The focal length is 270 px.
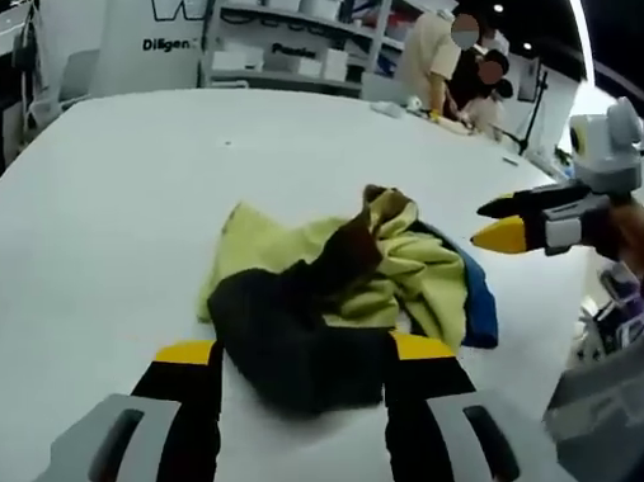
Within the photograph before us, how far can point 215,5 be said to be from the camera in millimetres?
1205

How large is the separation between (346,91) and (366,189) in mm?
2819

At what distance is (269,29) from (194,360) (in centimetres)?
286.2

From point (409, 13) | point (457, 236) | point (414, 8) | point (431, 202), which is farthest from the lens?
point (409, 13)

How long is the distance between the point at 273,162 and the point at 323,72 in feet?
7.186

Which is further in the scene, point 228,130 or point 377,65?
point 377,65

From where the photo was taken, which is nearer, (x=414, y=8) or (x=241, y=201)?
(x=241, y=201)

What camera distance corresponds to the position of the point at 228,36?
1.843m

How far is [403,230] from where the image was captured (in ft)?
0.851

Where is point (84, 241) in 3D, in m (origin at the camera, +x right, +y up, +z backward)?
(-0.244, -0.007, -0.199)

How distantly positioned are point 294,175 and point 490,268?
0.322m

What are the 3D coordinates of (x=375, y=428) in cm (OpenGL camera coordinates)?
(3.9, -13.0, -15.1)

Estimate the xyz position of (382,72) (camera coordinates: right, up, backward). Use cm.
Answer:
(79.4, 205.4, -281.0)

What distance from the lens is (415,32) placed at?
1.281m

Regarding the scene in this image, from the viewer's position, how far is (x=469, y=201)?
49.0 cm

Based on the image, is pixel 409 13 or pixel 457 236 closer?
pixel 457 236

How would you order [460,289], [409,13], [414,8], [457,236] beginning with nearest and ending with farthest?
[460,289] < [457,236] < [414,8] < [409,13]

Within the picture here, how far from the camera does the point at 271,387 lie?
142 millimetres

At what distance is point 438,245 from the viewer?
0.811 feet

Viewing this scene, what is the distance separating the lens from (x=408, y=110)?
49.44 inches

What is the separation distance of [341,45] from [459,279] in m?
3.106

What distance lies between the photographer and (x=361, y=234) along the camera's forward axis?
20.7 centimetres

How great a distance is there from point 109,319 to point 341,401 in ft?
0.604
